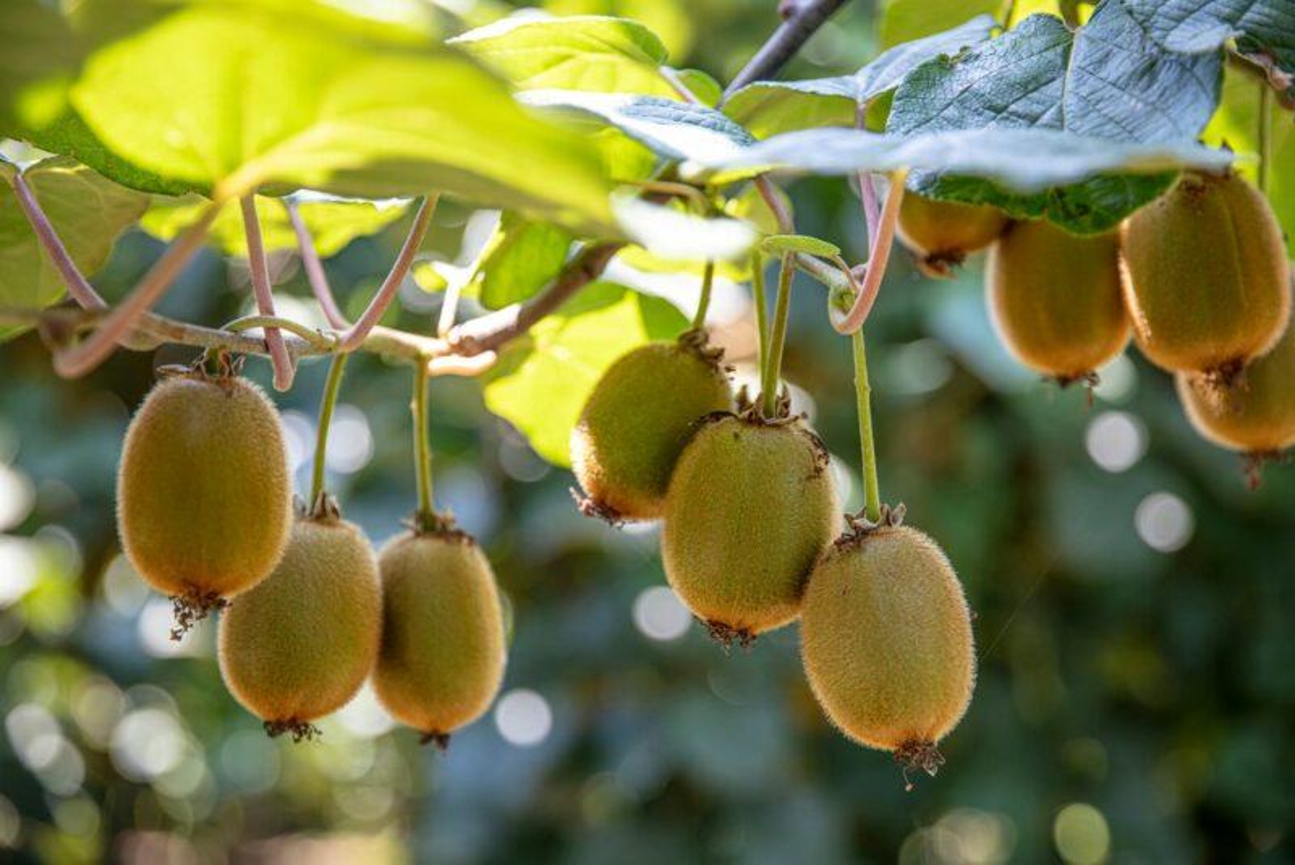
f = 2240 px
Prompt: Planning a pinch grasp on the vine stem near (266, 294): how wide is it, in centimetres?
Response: 0.5

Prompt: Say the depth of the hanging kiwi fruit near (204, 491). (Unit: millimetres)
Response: 621

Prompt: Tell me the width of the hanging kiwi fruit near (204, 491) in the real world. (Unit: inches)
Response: 1.9

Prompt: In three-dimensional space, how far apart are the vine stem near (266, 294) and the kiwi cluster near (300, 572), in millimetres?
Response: 89

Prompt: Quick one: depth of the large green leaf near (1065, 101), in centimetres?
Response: 60.5

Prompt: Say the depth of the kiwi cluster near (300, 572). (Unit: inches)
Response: 26.4

